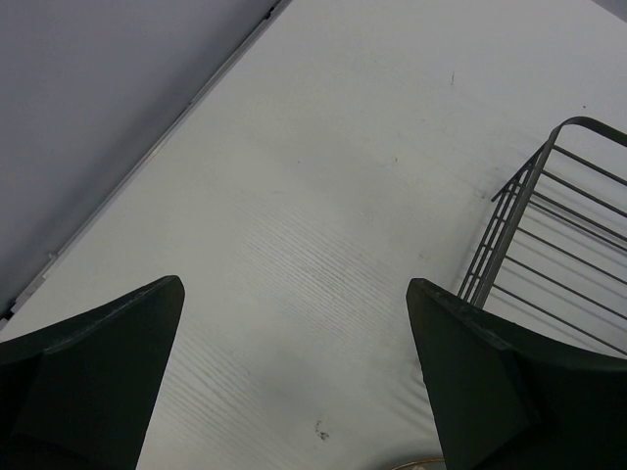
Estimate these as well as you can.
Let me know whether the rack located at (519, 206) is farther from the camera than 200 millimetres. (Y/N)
Y

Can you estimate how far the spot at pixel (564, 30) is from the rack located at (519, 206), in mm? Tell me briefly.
Close to 298 millimetres.

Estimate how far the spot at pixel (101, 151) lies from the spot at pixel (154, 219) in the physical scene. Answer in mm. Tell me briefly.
roughly 84 millimetres

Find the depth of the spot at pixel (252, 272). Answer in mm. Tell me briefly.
Roughly 357 millimetres.

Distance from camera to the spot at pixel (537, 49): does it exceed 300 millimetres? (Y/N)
Y

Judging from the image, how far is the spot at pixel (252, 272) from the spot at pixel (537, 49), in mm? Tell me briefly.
I get 397 millimetres.

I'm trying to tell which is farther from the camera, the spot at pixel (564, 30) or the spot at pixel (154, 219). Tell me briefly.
That's the spot at pixel (564, 30).

